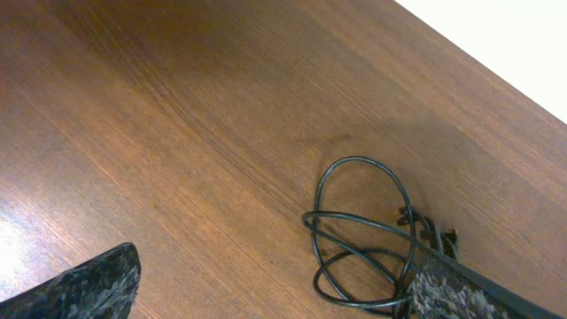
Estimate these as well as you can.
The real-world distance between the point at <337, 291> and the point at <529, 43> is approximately 46 centimetres.
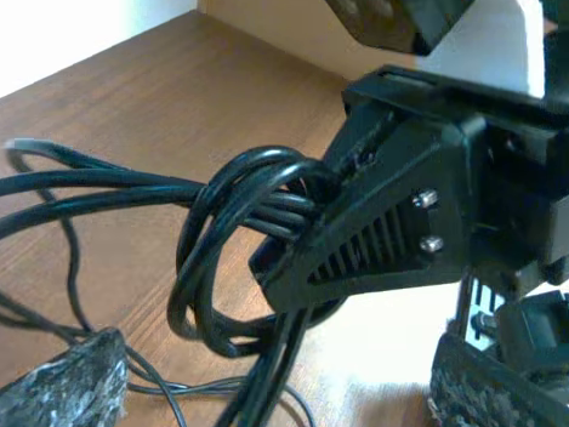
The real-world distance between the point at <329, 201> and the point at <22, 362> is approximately 39 centimetres.
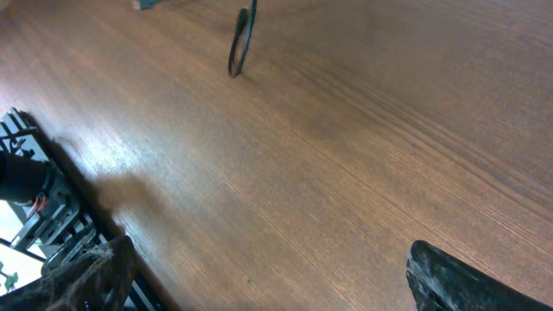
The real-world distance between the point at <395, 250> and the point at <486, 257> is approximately 8 centimetres.
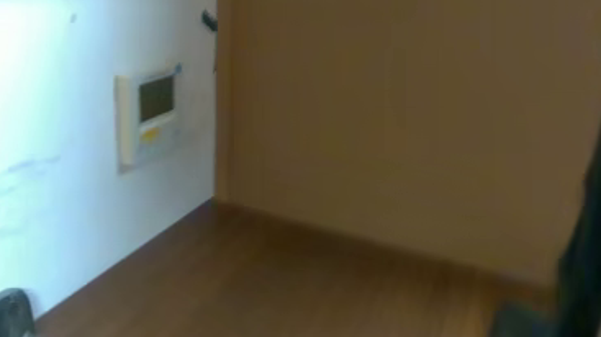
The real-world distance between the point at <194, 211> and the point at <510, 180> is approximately 49 centimetres.
